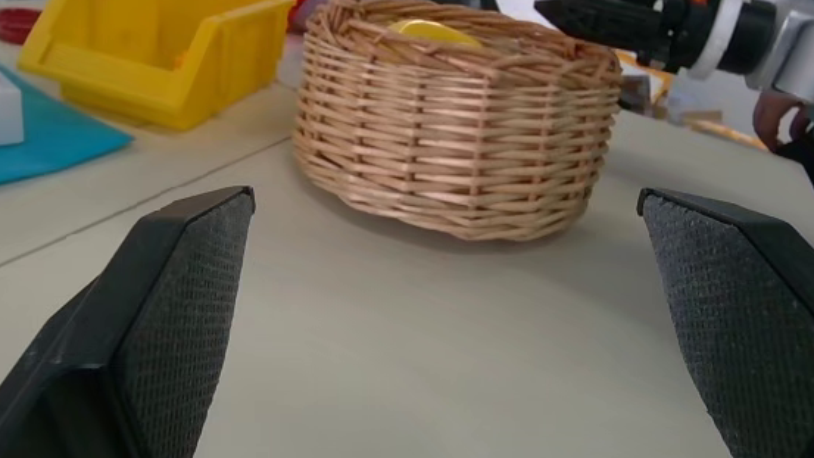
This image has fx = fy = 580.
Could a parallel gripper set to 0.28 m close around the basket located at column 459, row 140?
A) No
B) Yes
B
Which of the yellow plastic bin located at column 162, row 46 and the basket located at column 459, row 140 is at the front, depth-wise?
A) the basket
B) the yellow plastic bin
A
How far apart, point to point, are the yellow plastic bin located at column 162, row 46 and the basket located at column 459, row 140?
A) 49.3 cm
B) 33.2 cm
B
